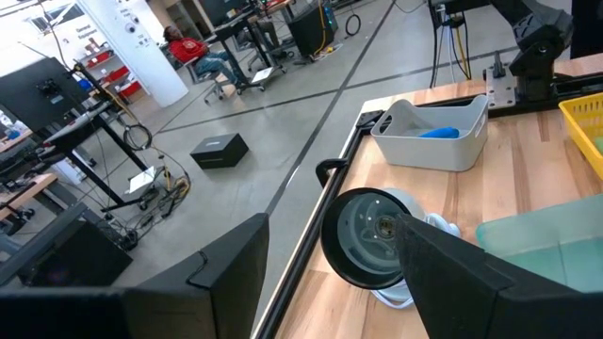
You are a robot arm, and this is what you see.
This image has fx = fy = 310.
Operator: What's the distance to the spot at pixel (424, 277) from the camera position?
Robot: The depth is 8 cm.
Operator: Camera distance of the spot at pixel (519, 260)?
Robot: 39 cm from the camera.
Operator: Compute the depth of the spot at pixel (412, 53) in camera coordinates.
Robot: I'd say 304 cm.
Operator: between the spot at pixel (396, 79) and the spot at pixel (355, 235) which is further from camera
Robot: Probably the spot at pixel (396, 79).
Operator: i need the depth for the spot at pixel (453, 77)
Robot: 237 cm from the camera.
